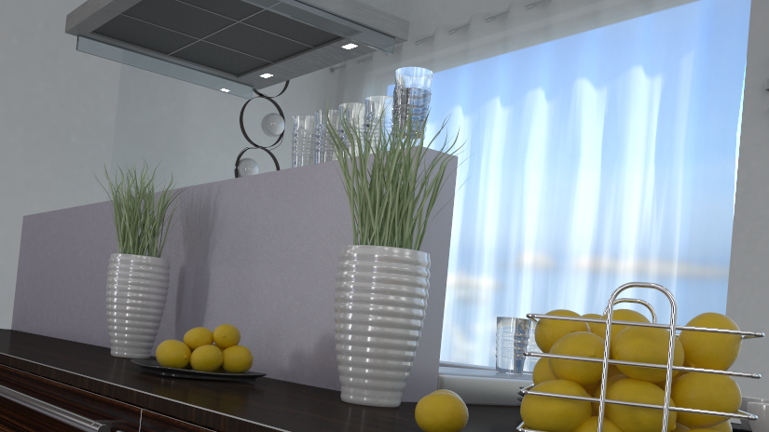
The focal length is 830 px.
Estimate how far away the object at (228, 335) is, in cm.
155.5
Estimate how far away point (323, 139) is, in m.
1.698
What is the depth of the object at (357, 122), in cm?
166.8
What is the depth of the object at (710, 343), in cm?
75.3
